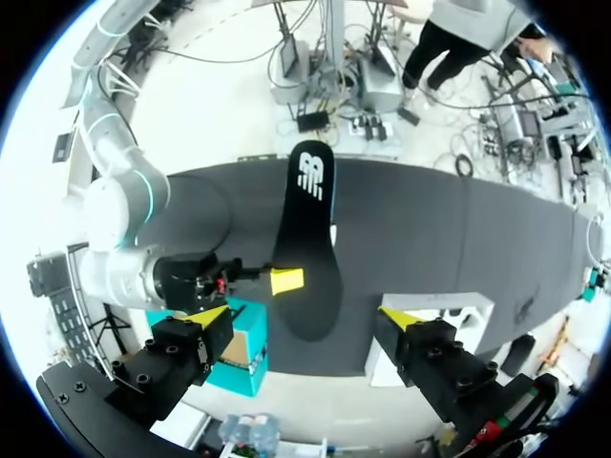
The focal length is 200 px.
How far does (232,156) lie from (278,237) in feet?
4.269

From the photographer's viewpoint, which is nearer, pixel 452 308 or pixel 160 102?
pixel 452 308

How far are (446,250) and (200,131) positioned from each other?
1746 millimetres

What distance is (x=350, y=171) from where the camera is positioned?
1.662ft

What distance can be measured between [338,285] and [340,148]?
1.054 metres

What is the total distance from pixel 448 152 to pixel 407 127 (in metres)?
0.366

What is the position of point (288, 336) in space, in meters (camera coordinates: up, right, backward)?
(-0.321, -0.057, -0.579)

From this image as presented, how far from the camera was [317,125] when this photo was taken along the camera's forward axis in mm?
1096

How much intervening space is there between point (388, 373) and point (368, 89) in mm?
1278

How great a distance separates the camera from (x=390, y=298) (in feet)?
1.652

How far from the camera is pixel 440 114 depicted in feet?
3.561

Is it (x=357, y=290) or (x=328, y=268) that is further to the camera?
(x=357, y=290)

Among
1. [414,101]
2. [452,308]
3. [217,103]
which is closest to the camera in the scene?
[452,308]

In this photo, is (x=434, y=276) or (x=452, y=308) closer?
(x=452, y=308)

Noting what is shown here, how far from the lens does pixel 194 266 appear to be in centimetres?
20.1

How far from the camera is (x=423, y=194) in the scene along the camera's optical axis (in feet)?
1.601

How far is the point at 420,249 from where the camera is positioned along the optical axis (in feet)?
1.656

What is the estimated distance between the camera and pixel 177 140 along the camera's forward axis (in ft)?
4.383

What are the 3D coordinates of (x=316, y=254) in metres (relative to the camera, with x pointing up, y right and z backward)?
(-0.023, 0.011, -0.232)

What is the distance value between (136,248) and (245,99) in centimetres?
148.1

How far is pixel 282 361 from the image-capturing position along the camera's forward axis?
1.954 ft

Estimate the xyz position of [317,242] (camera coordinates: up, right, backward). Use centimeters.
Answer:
(-0.9, 1.2, -23.1)

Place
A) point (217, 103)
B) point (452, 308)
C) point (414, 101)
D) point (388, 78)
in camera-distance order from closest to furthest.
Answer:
point (452, 308)
point (388, 78)
point (414, 101)
point (217, 103)
